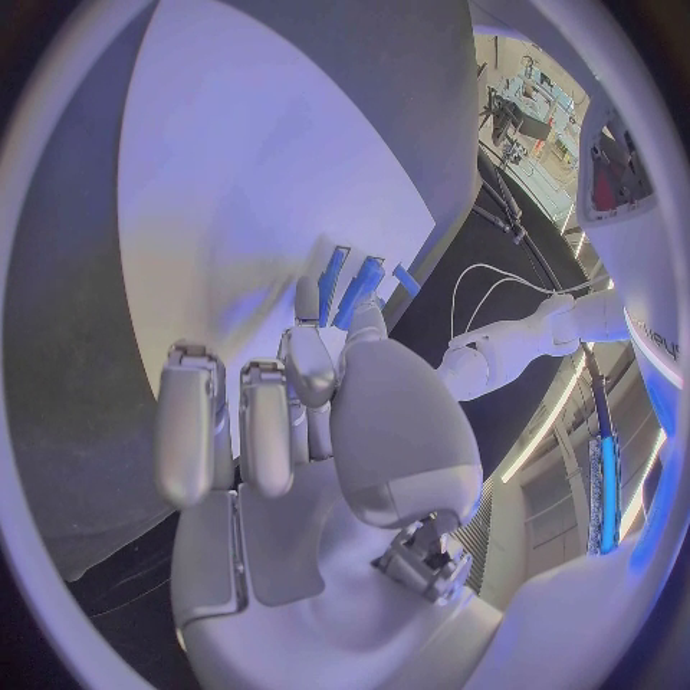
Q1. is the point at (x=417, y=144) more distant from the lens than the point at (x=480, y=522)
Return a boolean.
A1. False

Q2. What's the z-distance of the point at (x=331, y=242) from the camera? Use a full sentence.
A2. Seen from the camera, the point at (x=331, y=242) lies at a depth of 130 millimetres.

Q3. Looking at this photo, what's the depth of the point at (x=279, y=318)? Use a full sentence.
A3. As far as I can tell, the point at (x=279, y=318) is 142 millimetres from the camera.

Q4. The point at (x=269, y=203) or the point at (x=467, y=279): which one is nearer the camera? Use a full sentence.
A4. The point at (x=269, y=203) and the point at (x=467, y=279) differ in depth, and the closer of them is the point at (x=269, y=203).

